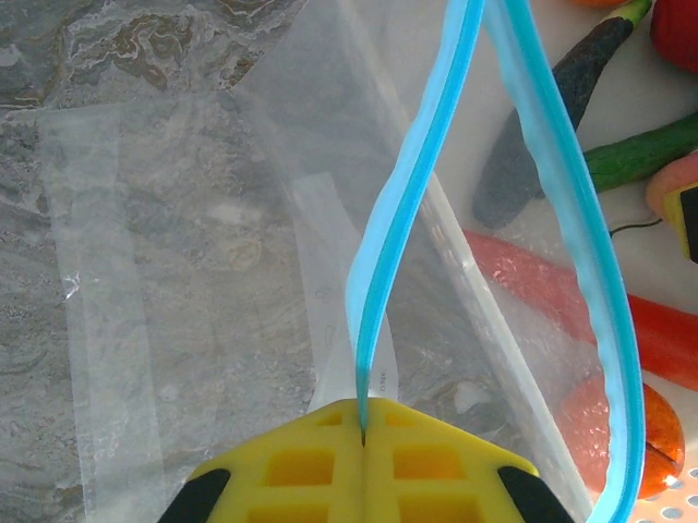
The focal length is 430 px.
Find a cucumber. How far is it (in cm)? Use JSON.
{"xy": [628, 160], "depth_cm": 23.6}
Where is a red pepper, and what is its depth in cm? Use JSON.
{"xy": [665, 329], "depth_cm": 22.6}
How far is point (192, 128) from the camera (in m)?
0.263
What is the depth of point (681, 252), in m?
0.256
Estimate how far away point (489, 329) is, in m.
0.255
